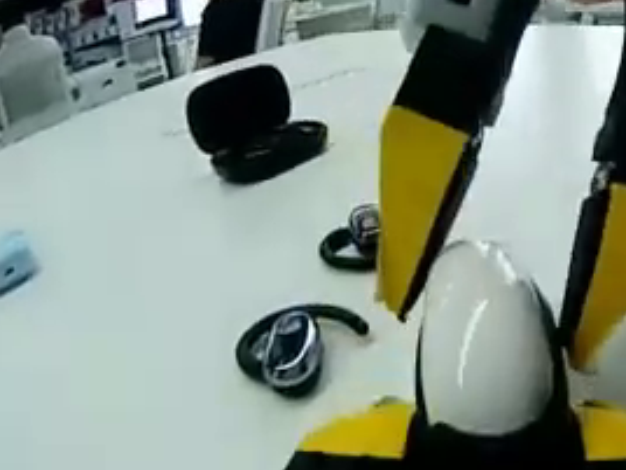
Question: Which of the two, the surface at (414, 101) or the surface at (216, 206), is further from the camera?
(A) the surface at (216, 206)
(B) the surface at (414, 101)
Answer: A

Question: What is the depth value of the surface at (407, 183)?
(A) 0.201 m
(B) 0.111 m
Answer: B

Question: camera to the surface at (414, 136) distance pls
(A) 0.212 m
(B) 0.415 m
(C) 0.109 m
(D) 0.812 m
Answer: C

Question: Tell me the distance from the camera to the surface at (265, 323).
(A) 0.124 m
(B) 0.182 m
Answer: B

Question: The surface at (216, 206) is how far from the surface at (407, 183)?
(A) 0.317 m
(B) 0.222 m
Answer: B

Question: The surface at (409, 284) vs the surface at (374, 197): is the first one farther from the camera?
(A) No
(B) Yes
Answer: A

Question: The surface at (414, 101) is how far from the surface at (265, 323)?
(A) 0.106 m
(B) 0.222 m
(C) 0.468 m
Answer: A

